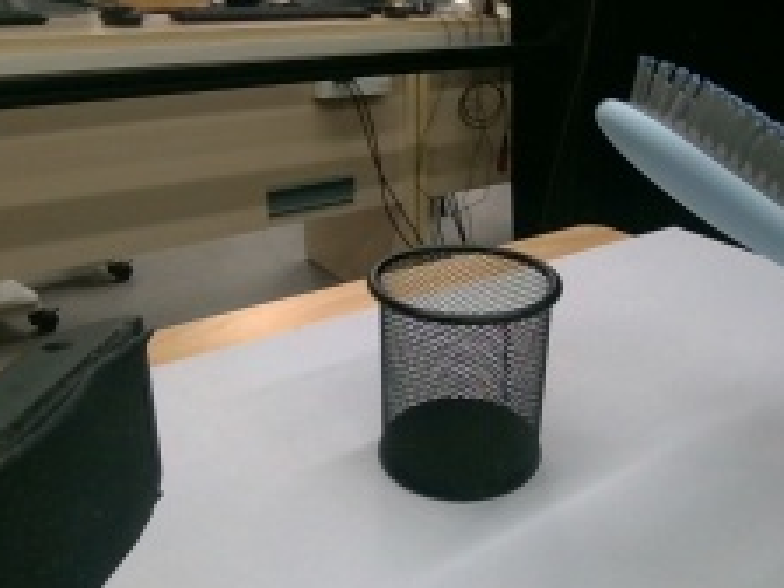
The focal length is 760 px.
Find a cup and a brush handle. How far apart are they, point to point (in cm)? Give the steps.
Cup: pixel (453, 376), depth ≈ 33.0 cm
Brush handle: pixel (705, 187), depth ≈ 28.3 cm
Gap across the image ≈ 11.9 cm
Depth gap = 33.0 - 28.3 = 4.7 cm
Distance = √(gap across the image² + depth gap²) = √(11.9² + 4.7²) = 12.8 cm
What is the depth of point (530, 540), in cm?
33.2
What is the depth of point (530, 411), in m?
0.355
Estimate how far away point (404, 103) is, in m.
1.707
